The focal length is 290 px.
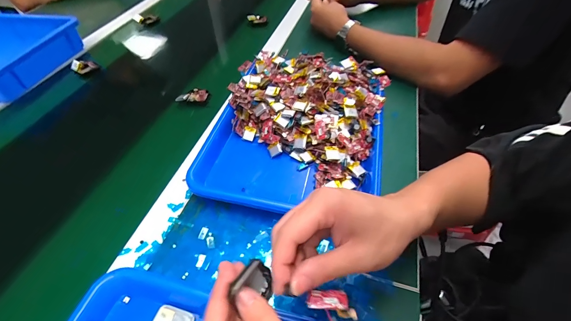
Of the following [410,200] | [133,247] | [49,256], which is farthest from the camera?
[49,256]

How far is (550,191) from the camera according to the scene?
0.863 feet

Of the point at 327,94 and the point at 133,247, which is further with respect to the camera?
the point at 327,94

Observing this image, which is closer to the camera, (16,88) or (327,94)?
(327,94)

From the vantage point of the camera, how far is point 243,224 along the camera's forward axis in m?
0.364

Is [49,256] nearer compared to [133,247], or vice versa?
[133,247]

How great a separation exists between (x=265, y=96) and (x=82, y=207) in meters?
0.849

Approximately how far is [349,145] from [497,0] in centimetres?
33.1

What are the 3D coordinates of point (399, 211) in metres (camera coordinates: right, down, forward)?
(0.093, 0.042, 0.235)

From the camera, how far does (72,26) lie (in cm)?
61.6

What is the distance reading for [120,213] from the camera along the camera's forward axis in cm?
99.7

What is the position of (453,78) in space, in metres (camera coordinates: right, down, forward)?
(0.295, -0.144, 0.501)

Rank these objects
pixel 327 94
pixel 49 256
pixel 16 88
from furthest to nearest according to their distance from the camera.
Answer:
pixel 49 256, pixel 16 88, pixel 327 94

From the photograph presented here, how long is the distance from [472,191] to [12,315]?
43.97 inches

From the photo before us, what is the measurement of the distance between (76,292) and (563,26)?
129.6 cm

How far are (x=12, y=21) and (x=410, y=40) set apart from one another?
0.873 metres

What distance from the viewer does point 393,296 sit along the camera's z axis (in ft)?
1.008

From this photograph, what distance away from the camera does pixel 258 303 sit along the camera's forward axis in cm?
20.7

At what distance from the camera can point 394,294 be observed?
12.17 inches

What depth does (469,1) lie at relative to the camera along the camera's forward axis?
0.639m

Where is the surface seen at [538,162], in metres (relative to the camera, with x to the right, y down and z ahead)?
(0.248, 0.002, 0.280)

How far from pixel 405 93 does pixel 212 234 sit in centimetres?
43.3

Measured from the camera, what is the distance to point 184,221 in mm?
366
